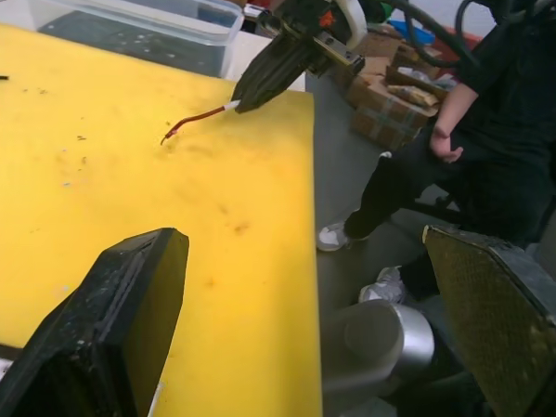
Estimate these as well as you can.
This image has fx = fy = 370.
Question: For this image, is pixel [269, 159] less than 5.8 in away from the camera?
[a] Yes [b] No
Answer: [b]

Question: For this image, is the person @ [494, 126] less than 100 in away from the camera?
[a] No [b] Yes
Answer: [b]

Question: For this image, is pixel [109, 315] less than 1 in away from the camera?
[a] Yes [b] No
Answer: [b]

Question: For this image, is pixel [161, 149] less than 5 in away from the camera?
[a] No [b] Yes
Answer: [a]

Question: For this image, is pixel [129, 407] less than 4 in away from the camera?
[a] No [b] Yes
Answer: [b]

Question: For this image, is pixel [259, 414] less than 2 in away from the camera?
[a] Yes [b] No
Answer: [b]

